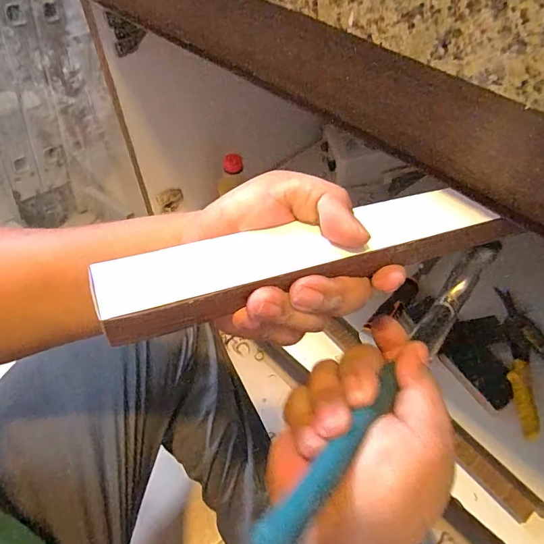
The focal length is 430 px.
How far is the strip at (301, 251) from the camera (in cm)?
22.7
